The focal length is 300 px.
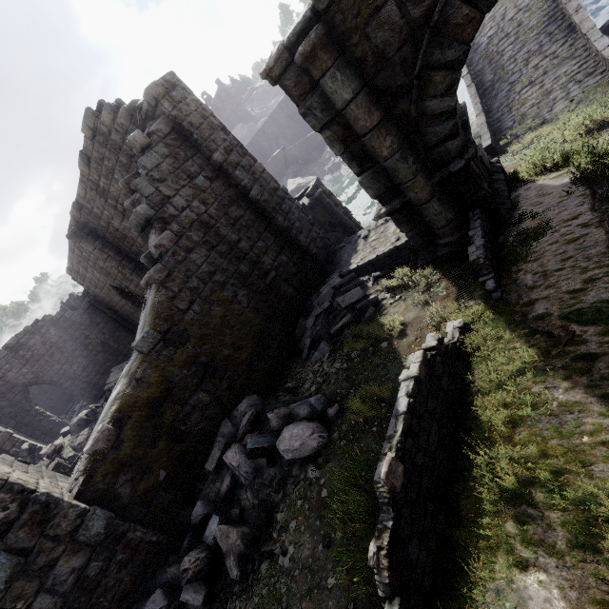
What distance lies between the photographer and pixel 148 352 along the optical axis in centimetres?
685

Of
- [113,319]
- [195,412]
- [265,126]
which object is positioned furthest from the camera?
[265,126]

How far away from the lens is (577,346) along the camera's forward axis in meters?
3.55

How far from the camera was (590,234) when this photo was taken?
4.69 m

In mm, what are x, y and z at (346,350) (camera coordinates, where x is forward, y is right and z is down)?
(7277, 1012, 1103)

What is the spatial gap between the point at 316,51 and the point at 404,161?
8.12 feet

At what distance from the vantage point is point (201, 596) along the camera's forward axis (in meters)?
4.77

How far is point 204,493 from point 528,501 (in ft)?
18.6

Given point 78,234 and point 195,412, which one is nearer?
point 195,412

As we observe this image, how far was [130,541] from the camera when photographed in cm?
547

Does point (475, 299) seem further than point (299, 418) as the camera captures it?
No

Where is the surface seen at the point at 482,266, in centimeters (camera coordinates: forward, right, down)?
(523, 306, -65)

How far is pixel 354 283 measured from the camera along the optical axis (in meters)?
8.61

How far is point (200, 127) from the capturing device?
348 inches

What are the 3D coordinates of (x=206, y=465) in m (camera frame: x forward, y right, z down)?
(6.34, -2.03, 3.36)

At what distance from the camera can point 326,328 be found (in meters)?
8.12

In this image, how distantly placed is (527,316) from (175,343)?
22.7 feet

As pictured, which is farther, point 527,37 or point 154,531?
point 527,37

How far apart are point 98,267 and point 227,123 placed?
243 feet

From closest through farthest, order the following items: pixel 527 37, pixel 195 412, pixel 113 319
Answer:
pixel 195 412 < pixel 527 37 < pixel 113 319

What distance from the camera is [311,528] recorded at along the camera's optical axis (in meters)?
4.52

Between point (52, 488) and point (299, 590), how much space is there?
4.76 meters

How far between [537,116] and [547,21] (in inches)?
188
